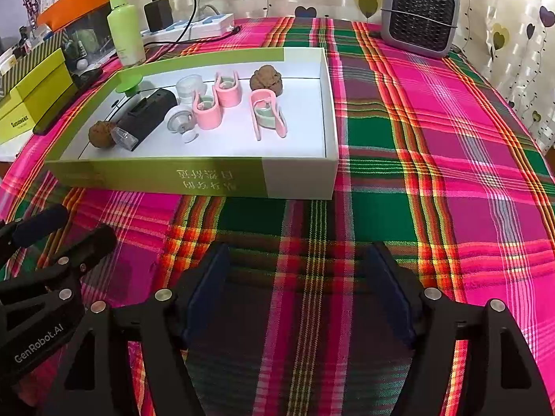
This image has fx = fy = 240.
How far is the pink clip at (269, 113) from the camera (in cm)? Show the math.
Actual size ≈ 2.2 cm
Edge pixels: (251, 117), (280, 111)
Size in pixels = √((280 − 251)² + (117 − 111)²) = 30 px
Depth = focal length × actual size ÷ size in pixels = 240 × 2.2 ÷ 30 = 17.6 cm
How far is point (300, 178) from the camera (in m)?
0.125
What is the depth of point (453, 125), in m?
0.191
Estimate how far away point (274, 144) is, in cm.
17.1
